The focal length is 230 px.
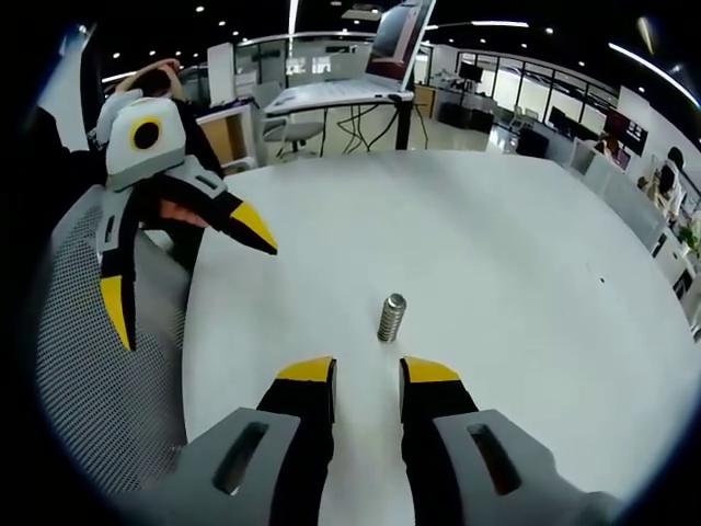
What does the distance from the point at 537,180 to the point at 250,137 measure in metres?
1.958

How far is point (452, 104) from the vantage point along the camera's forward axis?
142.92 inches

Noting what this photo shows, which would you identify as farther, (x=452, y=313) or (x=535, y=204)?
(x=535, y=204)

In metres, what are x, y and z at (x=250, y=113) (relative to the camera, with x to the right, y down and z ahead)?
(-0.863, -1.133, 1.422)

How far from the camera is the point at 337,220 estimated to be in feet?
1.003

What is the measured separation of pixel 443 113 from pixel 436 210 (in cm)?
473.7

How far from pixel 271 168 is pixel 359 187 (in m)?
0.208

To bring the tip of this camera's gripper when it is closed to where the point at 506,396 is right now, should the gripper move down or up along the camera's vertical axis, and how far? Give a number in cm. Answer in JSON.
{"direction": "down", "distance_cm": 5.8}

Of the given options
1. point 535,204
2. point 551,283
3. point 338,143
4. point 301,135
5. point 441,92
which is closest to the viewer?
point 551,283

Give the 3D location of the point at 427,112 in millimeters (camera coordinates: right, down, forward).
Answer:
(1380, -2969, 3946)

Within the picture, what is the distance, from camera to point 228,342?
17.8cm

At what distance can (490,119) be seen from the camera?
11.723ft

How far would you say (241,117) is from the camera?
1.449 m

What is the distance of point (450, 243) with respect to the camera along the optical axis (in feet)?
0.918

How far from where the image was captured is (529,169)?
546 mm

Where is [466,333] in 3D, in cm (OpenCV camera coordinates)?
(9.8, 7.1, 19.2)

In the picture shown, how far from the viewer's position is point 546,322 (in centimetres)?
19.3

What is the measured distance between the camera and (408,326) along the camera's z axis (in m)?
0.199

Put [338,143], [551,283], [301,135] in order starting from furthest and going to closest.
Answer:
[338,143] > [301,135] > [551,283]

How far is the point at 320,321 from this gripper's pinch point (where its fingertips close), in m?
0.085

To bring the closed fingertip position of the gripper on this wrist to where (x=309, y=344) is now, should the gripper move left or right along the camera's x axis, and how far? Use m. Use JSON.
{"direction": "left", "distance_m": 0.047}

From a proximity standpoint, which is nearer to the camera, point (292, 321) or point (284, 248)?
point (292, 321)

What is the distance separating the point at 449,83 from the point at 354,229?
5.328 m

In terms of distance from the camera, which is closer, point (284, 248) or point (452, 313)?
point (452, 313)

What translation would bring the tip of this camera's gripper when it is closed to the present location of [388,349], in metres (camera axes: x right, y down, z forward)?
(0.020, 0.015, 0.058)

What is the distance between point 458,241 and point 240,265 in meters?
0.271

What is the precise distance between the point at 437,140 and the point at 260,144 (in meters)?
2.419
